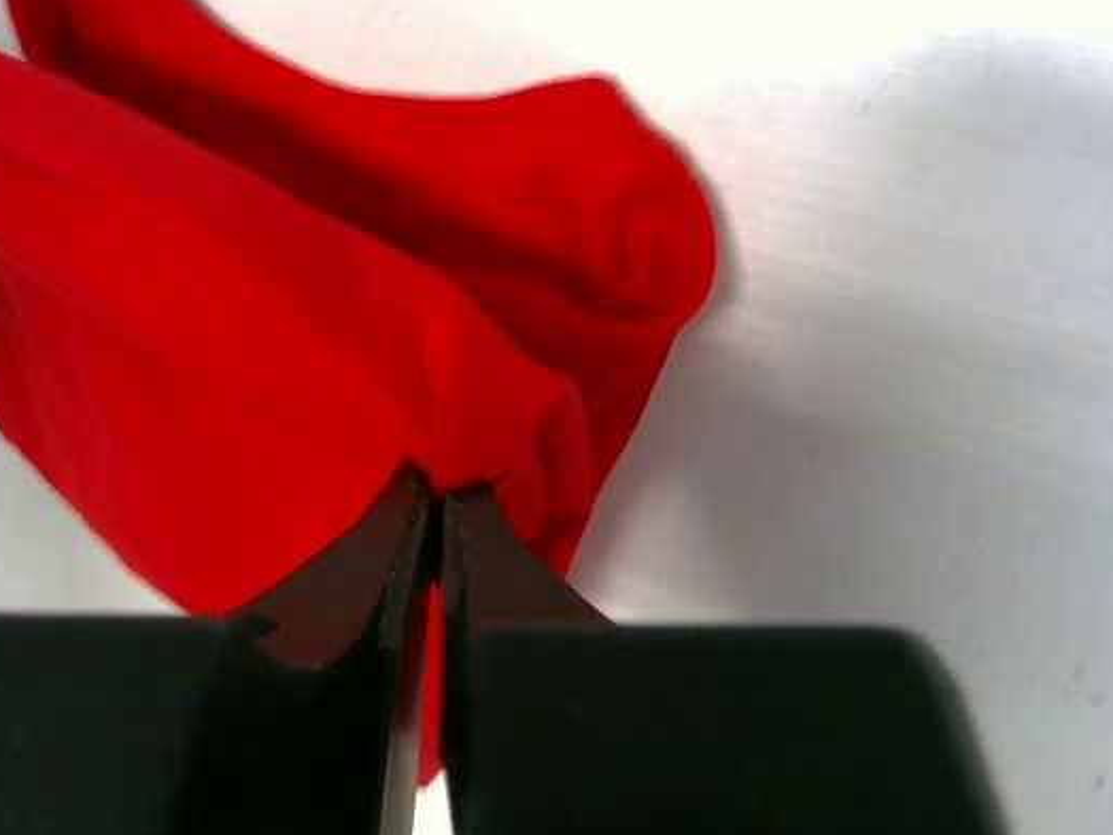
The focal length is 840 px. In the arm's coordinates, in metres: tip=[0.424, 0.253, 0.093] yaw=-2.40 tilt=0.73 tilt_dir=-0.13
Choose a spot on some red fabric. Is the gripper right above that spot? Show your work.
Red fabric: pixel (260, 283)
Where the gripper would land: (581, 375)
Offset right in the image ≈ -0.045 m
Offset up in the image ≈ 0.028 m
Image right, in the arm's axes = (cos(yaw), sin(yaw)) = (cos(-2.40), sin(-2.40)) = (-0.737, -0.675)
Image up, in the arm's axes = (-sin(yaw), cos(yaw)) = (0.675, -0.737)
Move = offset right · image right + offset up · image up = -0.045 · (-0.737, -0.675) + 0.028 · (0.675, -0.737) = (0.052, 0.010) m
Goal = tip + move = (0.424, 0.253) + (0.052, 0.010) = (0.476, 0.263) m
Distance to move = √(0.052² + 0.010²) = 0.053 m
Lined up (within 0.02 m)? 0.053 ≥ 0.02, so no
